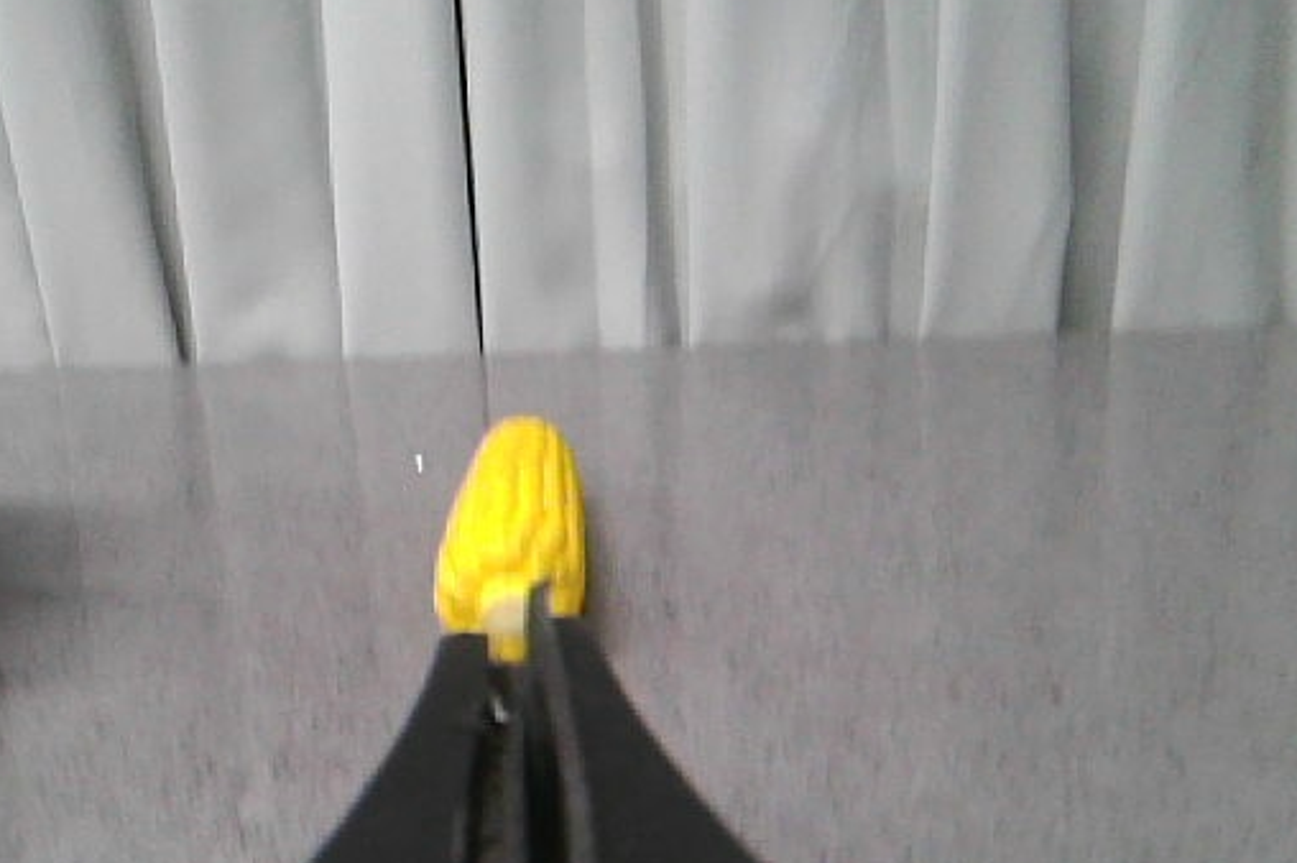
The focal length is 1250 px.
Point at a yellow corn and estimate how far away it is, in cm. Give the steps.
Location: (511, 542)
Endpoints: (445, 540), (583, 540)
Size in the image = 583 - 445 = 138 px
Real size: about 4.6 cm
Depth = focal length * real size / size in the image = 1250 * 4.6 / 138 = 41.7 cm
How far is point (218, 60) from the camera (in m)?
0.765
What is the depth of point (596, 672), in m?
0.102
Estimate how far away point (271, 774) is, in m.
0.363
